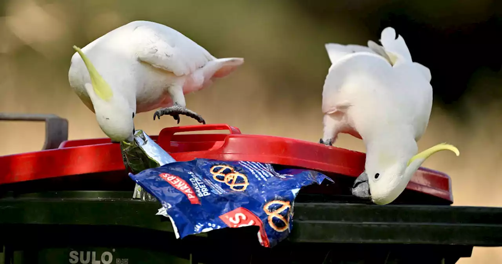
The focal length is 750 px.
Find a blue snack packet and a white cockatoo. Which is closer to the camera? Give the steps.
Blue snack packet: at (227, 195), depth ≈ 96.3 cm
White cockatoo: at (380, 111), depth ≈ 130.5 cm
Compare the depths: 96.3 < 130.5
Closer to the camera: blue snack packet
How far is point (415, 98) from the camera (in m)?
1.33
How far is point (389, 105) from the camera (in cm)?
130.3
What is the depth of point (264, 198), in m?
0.96
